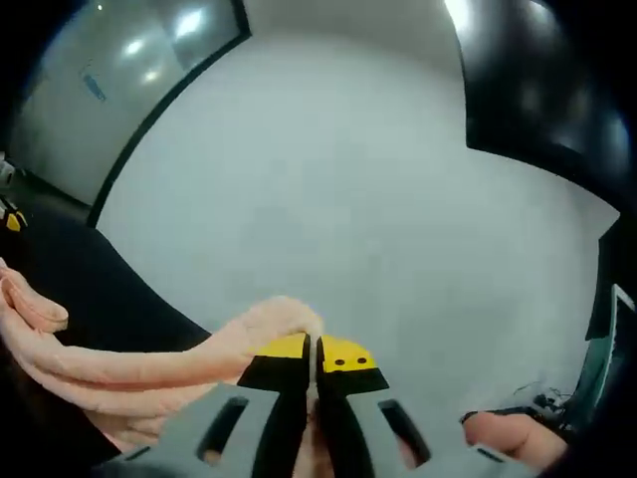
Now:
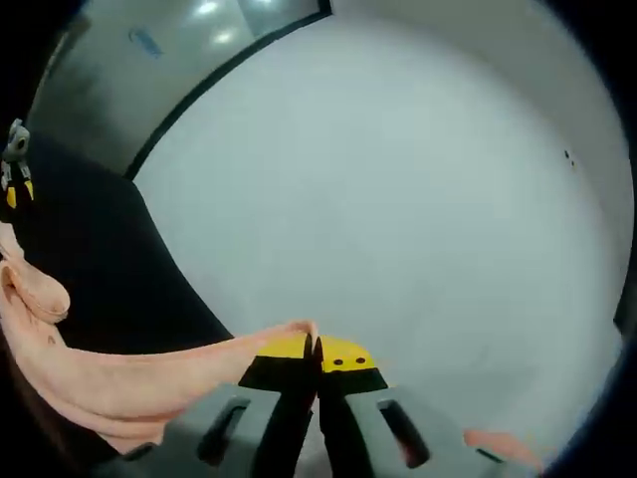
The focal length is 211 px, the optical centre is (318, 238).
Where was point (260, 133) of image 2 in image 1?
[206, 158]
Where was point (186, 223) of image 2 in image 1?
[157, 253]
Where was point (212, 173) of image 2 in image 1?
[171, 202]
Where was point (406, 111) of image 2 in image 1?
[327, 110]
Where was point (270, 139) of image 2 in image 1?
[215, 161]
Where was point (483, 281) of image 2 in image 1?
[428, 230]
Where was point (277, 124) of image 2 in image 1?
[219, 147]
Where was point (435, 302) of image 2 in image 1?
[390, 258]
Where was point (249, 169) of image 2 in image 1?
[203, 191]
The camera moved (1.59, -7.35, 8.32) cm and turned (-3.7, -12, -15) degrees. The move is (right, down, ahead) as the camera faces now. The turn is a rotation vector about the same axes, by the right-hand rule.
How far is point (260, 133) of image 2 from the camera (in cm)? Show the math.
Same point in image 1: (206, 158)
Lens distortion: too large to triangulate
Estimated depth ≈ 63.5 cm
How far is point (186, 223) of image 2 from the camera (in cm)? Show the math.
Same point in image 1: (157, 253)
Lens distortion: too large to triangulate
Estimated depth ≈ 62.8 cm
